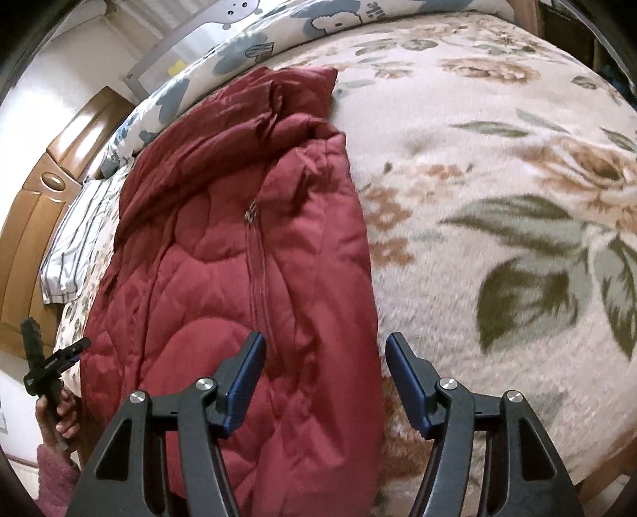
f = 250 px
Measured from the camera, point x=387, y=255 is 15.4 centimetres away.
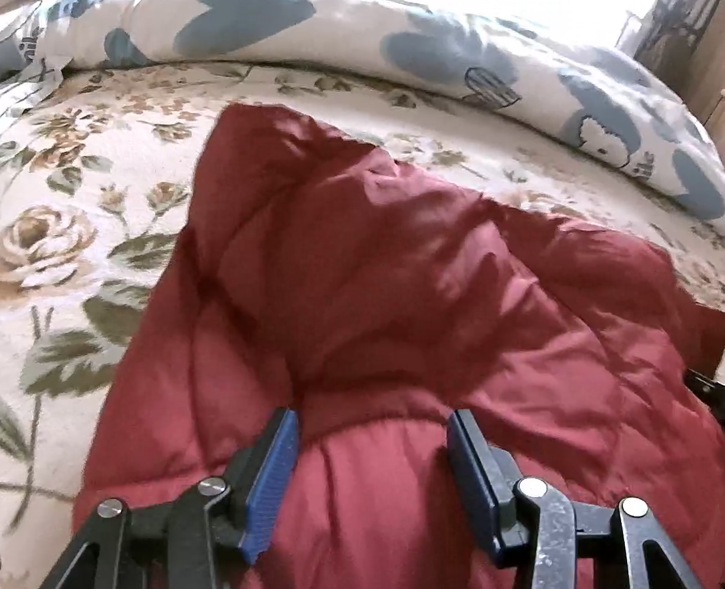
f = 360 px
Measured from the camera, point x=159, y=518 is 6.3 centimetres away.
